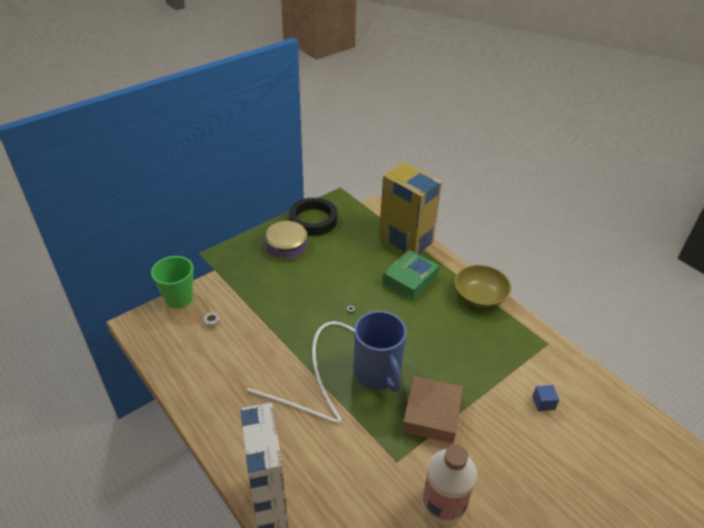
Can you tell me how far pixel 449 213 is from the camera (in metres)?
2.489

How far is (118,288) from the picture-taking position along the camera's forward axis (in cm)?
151.5

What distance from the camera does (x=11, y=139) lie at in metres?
1.161

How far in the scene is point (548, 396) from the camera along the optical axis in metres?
1.006

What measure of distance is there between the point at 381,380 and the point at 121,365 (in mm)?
924

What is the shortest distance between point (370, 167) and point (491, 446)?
1.876m

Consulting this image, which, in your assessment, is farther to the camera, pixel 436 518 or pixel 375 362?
pixel 375 362

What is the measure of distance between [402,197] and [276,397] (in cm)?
45.0

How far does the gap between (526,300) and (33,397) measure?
5.174 ft

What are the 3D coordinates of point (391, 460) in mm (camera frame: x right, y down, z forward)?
(59, 297, 952)

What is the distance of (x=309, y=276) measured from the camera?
1233 millimetres

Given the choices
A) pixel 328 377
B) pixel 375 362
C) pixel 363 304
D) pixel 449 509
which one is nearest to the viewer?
pixel 449 509

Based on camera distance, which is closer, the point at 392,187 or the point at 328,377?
the point at 328,377

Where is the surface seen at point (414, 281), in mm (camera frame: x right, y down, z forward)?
(117, 32, 1187)

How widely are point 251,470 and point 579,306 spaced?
166.3cm

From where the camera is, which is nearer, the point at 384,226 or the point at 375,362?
the point at 375,362

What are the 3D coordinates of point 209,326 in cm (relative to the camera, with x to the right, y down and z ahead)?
(-25.6, 11.2, 112.9)

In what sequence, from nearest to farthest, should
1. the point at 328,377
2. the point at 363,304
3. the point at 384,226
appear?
the point at 328,377
the point at 363,304
the point at 384,226

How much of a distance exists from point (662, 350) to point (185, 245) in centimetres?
150.7

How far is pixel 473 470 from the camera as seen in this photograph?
83.3 centimetres

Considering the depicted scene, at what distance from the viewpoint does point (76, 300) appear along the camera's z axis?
1457mm

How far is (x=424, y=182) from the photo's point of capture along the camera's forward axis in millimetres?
1204

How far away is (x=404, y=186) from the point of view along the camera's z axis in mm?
1192
